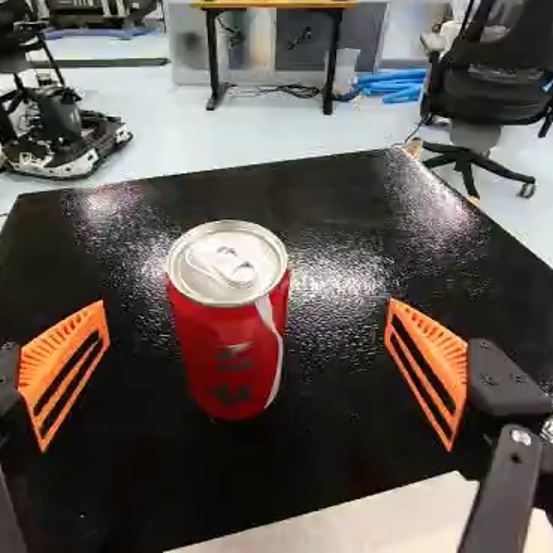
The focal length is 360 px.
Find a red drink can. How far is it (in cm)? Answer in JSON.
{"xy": [229, 319], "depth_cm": 14.4}
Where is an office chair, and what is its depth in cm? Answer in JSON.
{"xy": [522, 23], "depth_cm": 129.0}
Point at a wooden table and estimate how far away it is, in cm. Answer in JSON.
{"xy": [274, 5], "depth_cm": 213.3}
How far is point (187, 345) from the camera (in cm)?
16.9
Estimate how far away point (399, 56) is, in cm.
279.9
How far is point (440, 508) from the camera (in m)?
0.17
